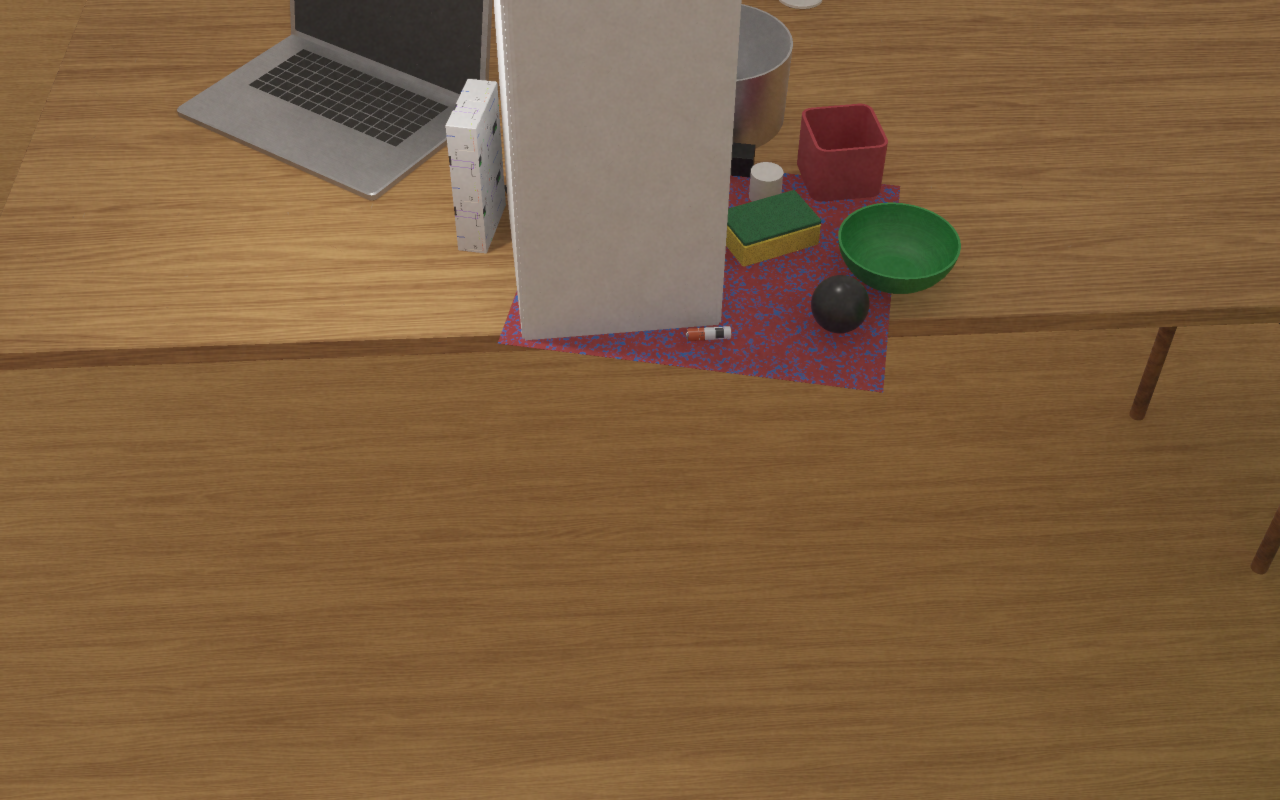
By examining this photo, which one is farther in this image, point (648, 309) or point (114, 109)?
point (114, 109)

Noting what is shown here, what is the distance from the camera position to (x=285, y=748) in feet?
7.217

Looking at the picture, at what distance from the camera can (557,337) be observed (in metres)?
1.674

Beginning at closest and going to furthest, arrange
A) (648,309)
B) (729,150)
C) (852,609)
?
(729,150) → (648,309) → (852,609)

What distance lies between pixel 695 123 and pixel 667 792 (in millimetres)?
1089

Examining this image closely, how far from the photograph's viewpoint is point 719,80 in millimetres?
1457

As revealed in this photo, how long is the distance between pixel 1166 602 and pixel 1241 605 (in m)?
0.123

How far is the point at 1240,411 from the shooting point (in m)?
2.726

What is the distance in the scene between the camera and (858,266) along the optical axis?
168.9cm

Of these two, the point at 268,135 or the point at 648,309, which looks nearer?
the point at 648,309

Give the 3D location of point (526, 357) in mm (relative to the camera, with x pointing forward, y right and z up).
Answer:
(2813, -219, 82)

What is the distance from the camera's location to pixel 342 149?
75.27 inches

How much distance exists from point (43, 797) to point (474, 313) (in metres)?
1.061

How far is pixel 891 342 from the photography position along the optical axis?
2.852 meters

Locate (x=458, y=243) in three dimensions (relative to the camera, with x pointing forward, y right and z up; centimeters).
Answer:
(177.7, -22.2, 19.1)

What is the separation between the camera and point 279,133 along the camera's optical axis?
6.353ft

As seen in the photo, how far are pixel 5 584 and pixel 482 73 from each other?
3.985ft
